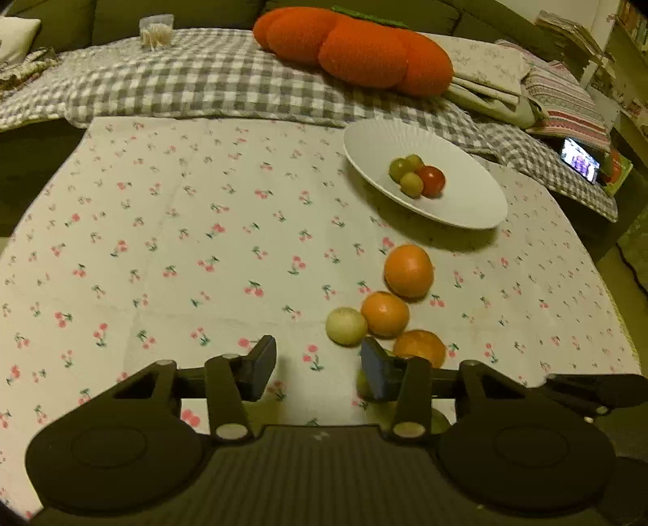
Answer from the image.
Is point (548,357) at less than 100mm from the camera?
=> No.
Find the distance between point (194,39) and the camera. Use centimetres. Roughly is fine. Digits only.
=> 50
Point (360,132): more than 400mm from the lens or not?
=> No.
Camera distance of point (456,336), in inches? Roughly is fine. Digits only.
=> 9
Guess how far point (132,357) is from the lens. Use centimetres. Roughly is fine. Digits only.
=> 17
